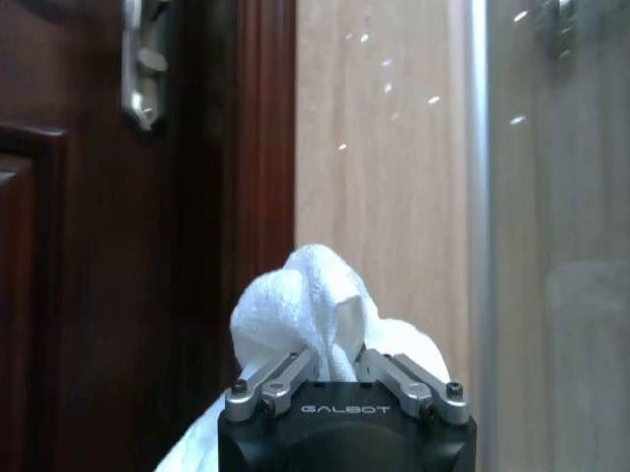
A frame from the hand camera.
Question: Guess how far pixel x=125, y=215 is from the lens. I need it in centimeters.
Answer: ~35.2cm

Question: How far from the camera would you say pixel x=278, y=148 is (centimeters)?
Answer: ~34.7cm

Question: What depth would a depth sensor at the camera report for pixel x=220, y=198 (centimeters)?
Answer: ~34.6cm

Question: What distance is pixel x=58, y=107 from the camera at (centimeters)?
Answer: ~31.7cm

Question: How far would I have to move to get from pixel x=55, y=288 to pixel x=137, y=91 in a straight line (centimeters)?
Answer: ~17.6cm

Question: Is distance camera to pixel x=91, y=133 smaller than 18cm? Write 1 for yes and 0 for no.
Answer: 0

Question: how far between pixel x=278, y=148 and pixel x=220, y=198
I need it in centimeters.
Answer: ~7.4cm

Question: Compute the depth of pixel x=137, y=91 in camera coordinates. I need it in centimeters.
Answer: ~35.8cm

